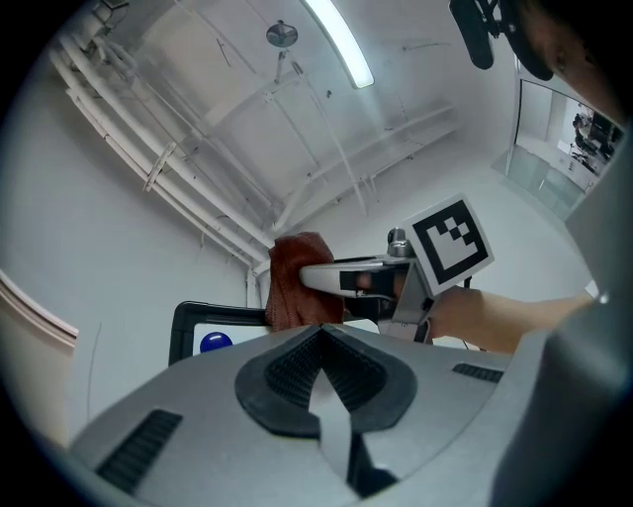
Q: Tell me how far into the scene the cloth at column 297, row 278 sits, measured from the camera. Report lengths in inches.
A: approximately 7in
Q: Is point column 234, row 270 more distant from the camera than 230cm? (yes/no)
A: no
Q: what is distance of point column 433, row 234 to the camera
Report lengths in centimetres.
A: approximately 10cm
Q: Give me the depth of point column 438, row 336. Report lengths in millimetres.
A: approximately 129mm
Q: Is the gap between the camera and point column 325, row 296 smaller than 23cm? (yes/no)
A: yes
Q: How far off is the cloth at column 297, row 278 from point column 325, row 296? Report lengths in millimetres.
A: approximately 42mm
